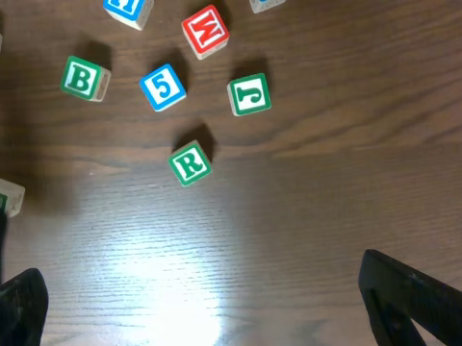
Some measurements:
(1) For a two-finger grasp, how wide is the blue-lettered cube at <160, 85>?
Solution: Best guess: 3.1 cm.
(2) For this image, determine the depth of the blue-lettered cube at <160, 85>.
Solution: Somewhere near 26.3 cm.
